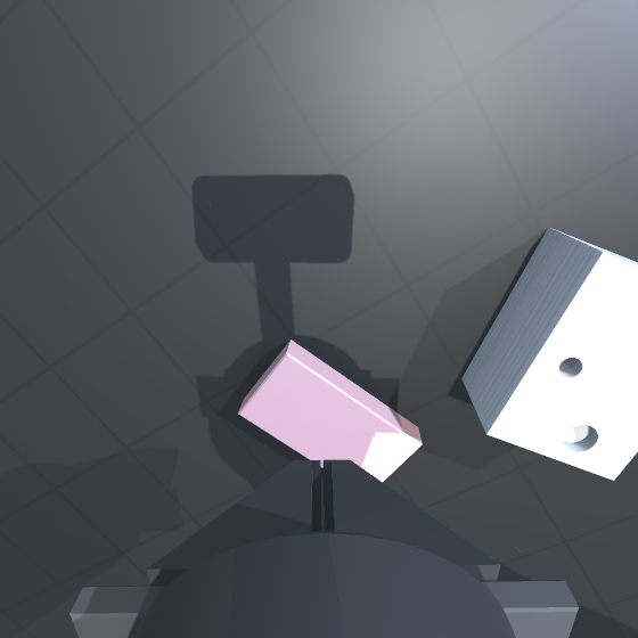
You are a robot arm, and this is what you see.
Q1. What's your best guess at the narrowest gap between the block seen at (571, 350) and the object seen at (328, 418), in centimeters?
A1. 3 cm

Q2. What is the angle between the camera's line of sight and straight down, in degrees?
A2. 22°

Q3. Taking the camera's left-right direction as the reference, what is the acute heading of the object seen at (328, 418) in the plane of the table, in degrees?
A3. 36°

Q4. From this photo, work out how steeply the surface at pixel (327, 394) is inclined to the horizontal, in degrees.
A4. 0°

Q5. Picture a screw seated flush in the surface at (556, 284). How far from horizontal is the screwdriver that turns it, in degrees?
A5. 0°

